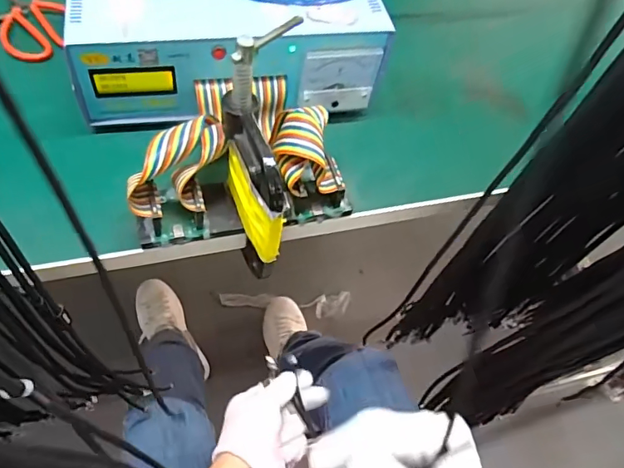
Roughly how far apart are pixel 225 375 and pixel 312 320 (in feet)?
0.81

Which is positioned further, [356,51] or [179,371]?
[179,371]

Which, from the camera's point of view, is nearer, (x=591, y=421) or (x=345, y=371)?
(x=345, y=371)

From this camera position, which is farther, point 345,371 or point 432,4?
point 432,4

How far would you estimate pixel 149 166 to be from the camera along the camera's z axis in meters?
0.31

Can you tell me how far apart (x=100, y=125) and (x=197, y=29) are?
120 millimetres

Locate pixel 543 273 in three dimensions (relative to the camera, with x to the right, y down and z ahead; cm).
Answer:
(25.9, 4.6, 56.7)

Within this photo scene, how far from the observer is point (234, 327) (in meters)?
1.14

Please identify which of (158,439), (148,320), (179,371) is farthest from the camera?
(148,320)

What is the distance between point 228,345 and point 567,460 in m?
0.84

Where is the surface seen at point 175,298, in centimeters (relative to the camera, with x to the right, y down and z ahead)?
(-32.2, 15.1, 107.3)

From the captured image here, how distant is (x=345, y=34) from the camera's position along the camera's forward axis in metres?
0.40

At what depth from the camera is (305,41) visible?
1.276 feet

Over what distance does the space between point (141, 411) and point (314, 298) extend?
73.5cm

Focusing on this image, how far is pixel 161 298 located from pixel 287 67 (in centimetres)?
76.9

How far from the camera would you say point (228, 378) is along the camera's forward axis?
1.10 meters

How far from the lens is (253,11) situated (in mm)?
385

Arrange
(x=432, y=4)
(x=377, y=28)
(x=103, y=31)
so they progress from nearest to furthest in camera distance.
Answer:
(x=103, y=31), (x=377, y=28), (x=432, y=4)

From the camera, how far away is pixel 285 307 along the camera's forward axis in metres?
1.10

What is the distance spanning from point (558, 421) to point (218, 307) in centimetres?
84.6

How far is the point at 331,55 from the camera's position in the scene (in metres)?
0.40

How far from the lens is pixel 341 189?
36.9 cm

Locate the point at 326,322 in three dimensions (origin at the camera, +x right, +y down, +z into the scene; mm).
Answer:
(31, 213, 1121)
